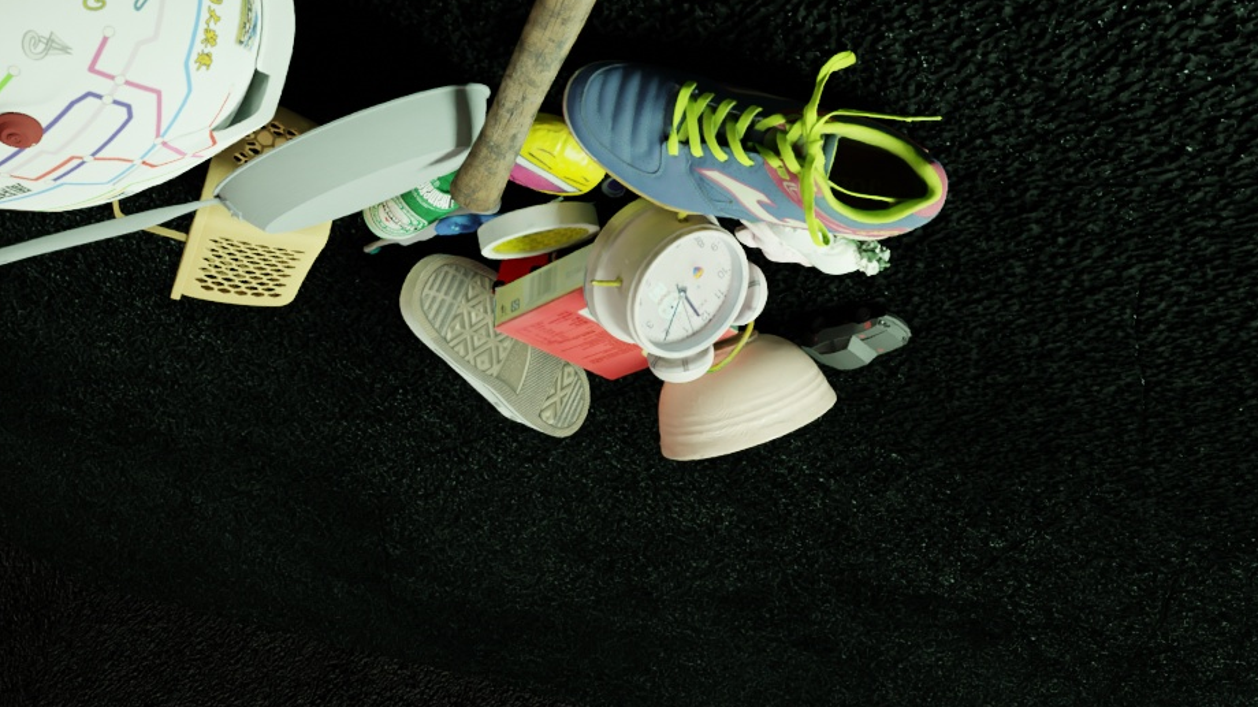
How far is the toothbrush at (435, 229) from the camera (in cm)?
107.2
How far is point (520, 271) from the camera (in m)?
1.04
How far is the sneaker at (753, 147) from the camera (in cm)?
77.6
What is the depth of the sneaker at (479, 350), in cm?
117.3
